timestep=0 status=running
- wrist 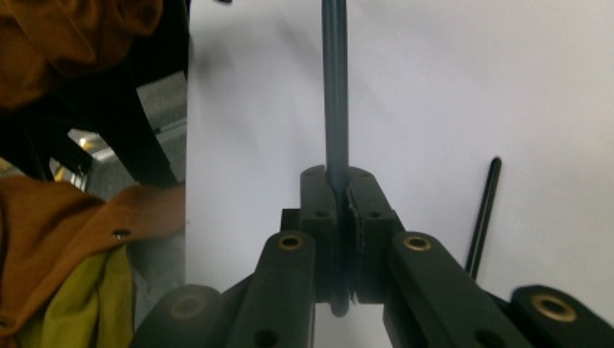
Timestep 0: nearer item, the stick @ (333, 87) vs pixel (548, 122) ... the stick @ (333, 87)
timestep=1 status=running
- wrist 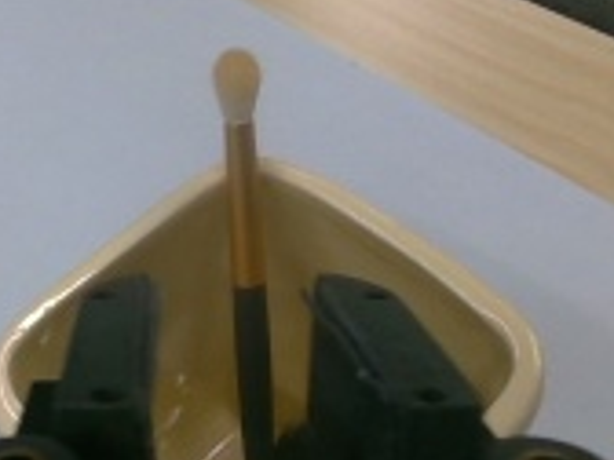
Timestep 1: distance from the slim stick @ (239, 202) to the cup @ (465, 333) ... 5.2 cm
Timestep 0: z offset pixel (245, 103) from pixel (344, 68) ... 19.3 cm
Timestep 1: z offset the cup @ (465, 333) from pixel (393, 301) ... 4.9 cm
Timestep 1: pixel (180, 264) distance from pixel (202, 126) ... 16.6 cm
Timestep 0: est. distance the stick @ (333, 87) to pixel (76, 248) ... 24.9 cm
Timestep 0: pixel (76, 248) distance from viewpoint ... 23.7 cm
